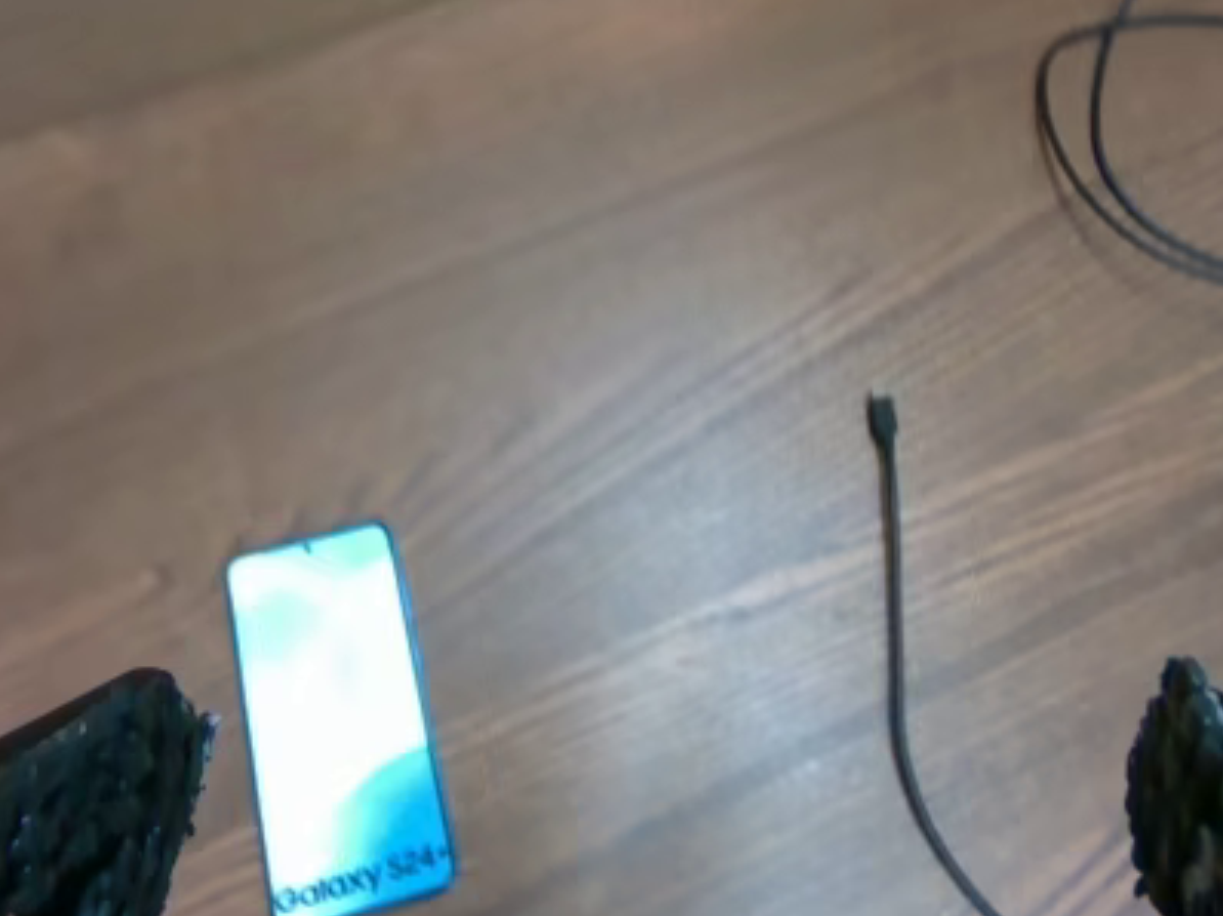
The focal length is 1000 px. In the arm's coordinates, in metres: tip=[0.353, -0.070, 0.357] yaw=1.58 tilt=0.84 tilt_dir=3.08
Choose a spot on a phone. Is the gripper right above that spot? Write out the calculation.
Phone: at (357, 846)
Where the gripper would land: (607, 765)
Error right in the image ~ -0.102 m
Error up in the image ~ -0.033 m
Image right, in the arm's axes = (cos(yaw), sin(yaw)) = (cos(1.58), sin(1.58)) = (-0.009, 1.000)
Image up, in the arm's axes = (-sin(yaw), cos(yaw)) = (-1.000, -0.009)
Move = error right * image right + error up * image up = -0.102 * (-0.009, 1.000) + (-0.033) * (-1.000, -0.009) = (0.034, -0.102) m
New position = tip + move = (0.353, -0.070) + (0.034, -0.102) = (0.387, -0.172) m
Length of the move = sqrt(0.034**2 + (-0.102)**2) = 0.108 m
Lined up (within 0.02 m)? 0.108 >= 0.02, so no
